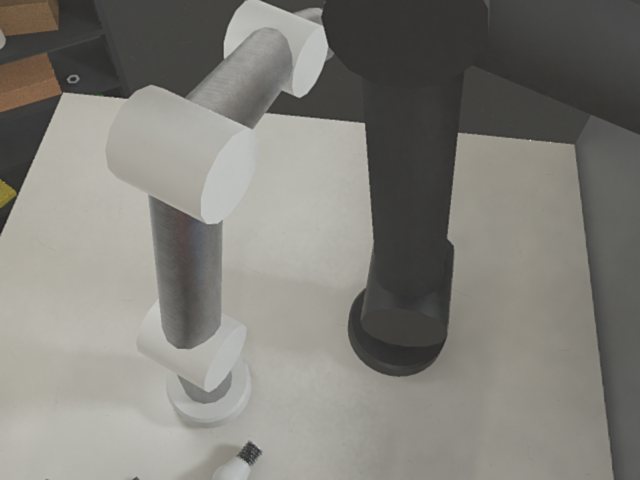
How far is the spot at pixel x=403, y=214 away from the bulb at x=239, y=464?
0.395 m
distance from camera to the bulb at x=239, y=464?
0.798 m
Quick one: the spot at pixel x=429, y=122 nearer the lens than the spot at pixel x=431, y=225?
yes
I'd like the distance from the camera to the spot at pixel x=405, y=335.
0.803 m
